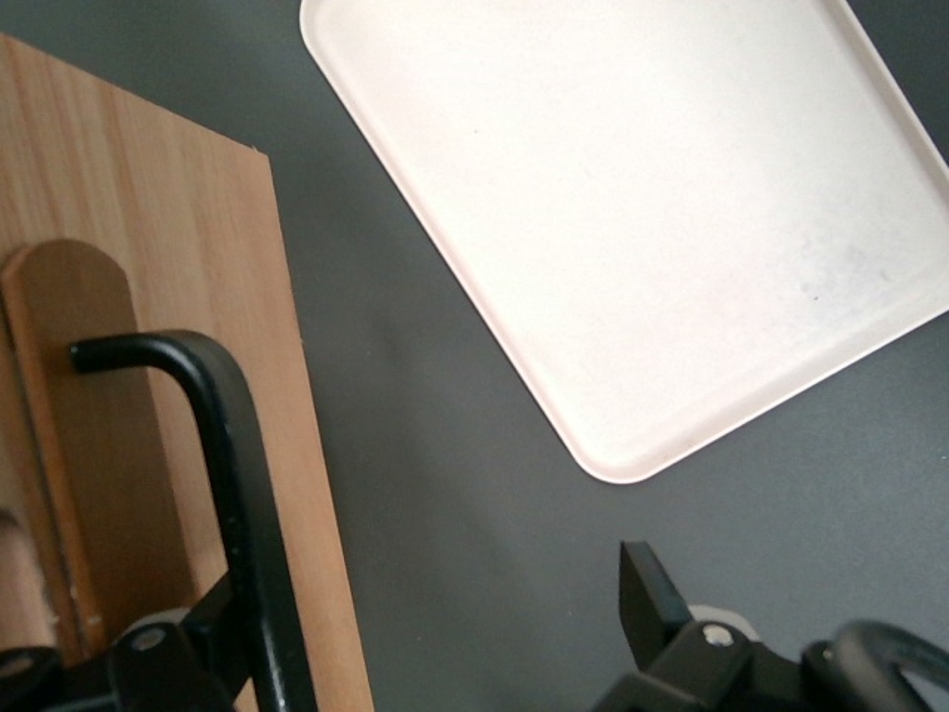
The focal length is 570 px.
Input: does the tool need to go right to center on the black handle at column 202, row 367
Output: no
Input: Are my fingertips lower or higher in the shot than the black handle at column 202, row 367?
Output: lower
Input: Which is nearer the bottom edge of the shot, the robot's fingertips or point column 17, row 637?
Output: point column 17, row 637
